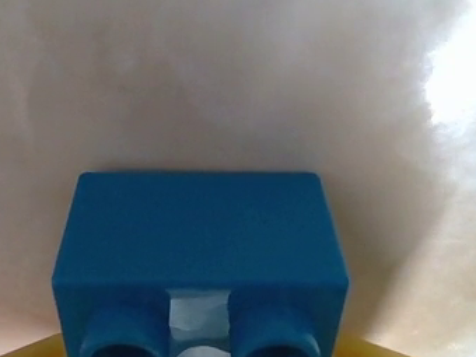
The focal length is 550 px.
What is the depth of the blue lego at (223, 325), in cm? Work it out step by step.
Physical span ≈ 3.1 cm
Endpoints: (62, 325), (338, 325)
Apparent span = 338 − 62 = 276 px
Depth = focal length × physical span ÷ apparent span = 550 × 3.1 ÷ 276 = 6.2 cm
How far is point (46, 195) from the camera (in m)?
0.078
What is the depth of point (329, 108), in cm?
6.6
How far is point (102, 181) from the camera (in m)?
0.071
